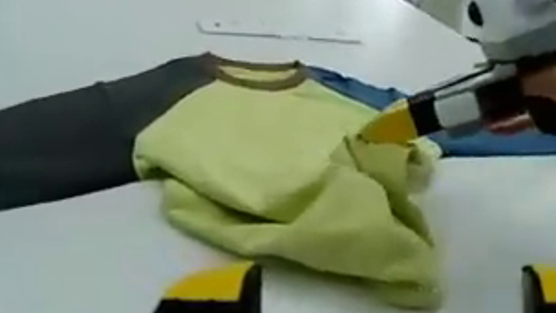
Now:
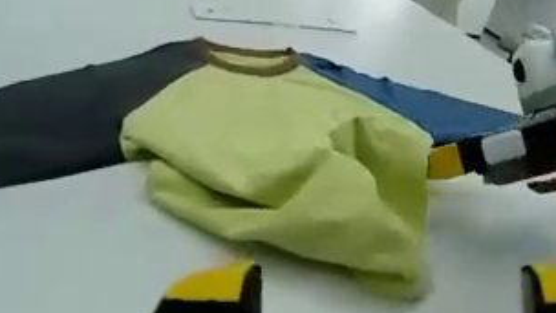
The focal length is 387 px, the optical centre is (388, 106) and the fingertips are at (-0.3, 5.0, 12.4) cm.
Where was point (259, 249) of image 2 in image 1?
[273, 263]
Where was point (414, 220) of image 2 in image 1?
[426, 231]
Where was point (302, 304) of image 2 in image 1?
out of view
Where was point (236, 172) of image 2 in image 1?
[250, 190]
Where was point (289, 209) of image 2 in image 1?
[302, 223]
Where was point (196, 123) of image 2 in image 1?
[208, 140]
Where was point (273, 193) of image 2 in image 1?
[286, 208]
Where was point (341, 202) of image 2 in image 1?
[352, 215]
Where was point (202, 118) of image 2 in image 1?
[213, 134]
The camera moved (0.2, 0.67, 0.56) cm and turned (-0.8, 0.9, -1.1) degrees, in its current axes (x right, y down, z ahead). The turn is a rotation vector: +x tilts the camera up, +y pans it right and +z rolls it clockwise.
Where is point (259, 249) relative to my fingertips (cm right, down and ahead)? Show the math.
Match in image 1: (273, 263)
Lens distortion: too large to triangulate
Estimated depth ≈ 22.7 cm
Right of the camera ≈ -8.3 cm
Down from the camera ≈ 9.2 cm
Offset = (right, down, depth) - fingertips = (-8.3, 9.2, 22.7) - (-0.3, 5.0, 12.4) = (-8.0, 4.2, 10.3) cm
Between the fingers? no
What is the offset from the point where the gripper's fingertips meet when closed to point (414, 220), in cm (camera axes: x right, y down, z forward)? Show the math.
Match in image 1: (426, 231)
Lens distortion: small
With the camera's turn undone = (426, 231) rotated by (0.8, -0.9, 1.1) degrees = (417, 226)
Disparity in y = 226 - 220 = 6 px, too small to triangulate
Estimated depth ≈ 26.6 cm
Right of the camera ≈ 1.8 cm
Down from the camera ≈ 8.1 cm
Offset = (right, down, depth) - fingertips = (1.8, 8.1, 26.6) - (-0.3, 5.0, 12.4) = (2.1, 3.1, 14.2) cm
Between the fingers? no
